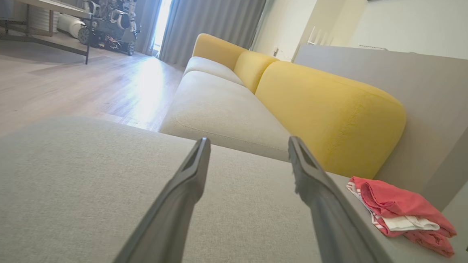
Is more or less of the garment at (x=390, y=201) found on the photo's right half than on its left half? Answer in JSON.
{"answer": "more"}

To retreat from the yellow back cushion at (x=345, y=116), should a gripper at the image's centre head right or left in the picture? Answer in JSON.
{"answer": "left"}

